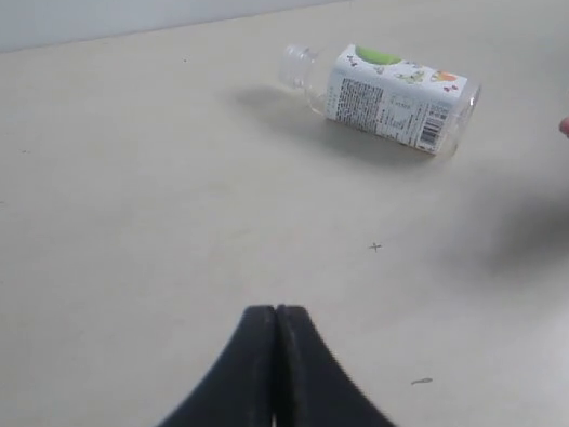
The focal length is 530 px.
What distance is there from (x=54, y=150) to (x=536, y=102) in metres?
0.474

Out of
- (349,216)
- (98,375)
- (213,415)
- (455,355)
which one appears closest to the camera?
(213,415)

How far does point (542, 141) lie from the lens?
513 millimetres

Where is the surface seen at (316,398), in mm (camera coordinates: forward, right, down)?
(80, 5, 27)

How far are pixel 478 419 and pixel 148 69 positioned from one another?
43.8 centimetres

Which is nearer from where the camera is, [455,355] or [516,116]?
[455,355]

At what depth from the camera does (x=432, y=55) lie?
62.0cm

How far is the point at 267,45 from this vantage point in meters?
0.606

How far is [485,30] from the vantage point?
0.678m

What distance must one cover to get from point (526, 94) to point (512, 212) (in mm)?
198

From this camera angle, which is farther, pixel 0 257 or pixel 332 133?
pixel 332 133

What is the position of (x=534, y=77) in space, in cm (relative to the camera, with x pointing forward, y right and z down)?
(60.1, 27.9, -15.2)

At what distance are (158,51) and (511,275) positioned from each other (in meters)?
0.419

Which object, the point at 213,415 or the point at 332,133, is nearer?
the point at 213,415

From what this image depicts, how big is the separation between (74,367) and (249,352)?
0.254 meters

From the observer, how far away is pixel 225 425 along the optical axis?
2.83 inches

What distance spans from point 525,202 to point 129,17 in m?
0.450

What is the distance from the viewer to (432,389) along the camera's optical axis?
0.320 meters

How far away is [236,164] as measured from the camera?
0.452m

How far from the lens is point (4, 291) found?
342mm

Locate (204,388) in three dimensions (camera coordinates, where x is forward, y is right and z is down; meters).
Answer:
(0.082, -0.012, 0.027)

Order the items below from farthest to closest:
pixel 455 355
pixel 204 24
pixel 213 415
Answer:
pixel 204 24, pixel 455 355, pixel 213 415

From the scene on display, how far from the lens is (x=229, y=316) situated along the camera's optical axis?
34.3cm
